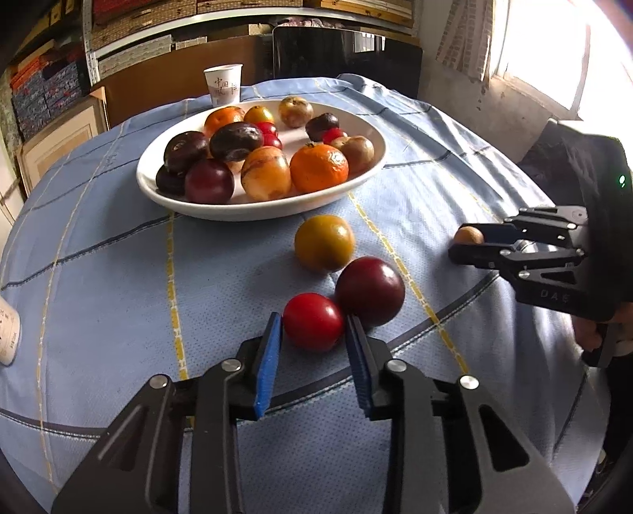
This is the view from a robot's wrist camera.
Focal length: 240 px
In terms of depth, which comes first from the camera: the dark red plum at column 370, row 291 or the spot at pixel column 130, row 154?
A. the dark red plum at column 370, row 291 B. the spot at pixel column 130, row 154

A

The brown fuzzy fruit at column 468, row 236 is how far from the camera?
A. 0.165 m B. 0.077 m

A

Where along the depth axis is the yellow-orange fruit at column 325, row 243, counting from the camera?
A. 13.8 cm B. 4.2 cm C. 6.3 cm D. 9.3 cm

A

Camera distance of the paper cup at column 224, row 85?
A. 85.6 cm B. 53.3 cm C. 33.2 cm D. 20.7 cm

C

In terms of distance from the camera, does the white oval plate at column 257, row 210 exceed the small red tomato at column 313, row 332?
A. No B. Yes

B

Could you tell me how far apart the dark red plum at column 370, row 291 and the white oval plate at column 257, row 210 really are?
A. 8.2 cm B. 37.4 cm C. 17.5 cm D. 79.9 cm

A

